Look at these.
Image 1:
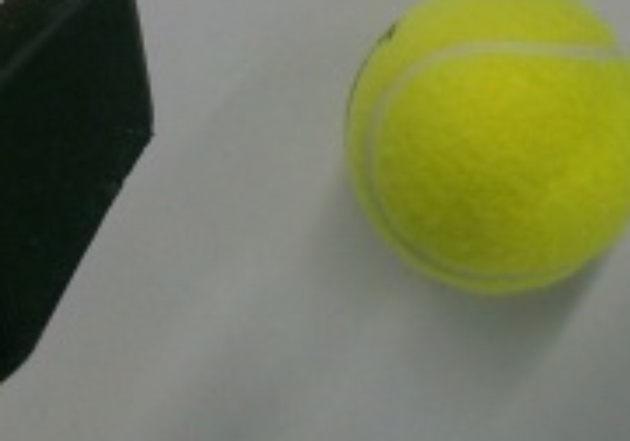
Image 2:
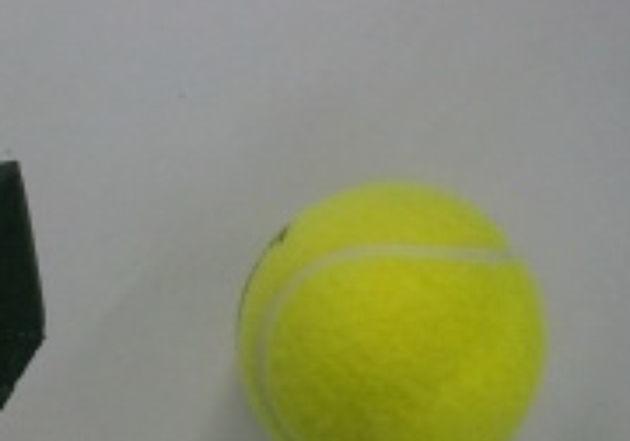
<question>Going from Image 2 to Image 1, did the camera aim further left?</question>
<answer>yes</answer>
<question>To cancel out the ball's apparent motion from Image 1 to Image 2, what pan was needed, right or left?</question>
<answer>left</answer>
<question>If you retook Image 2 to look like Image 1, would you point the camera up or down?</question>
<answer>down</answer>
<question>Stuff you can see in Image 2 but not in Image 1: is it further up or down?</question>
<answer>up</answer>
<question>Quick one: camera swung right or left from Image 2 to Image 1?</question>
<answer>left</answer>
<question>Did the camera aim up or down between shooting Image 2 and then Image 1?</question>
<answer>down</answer>
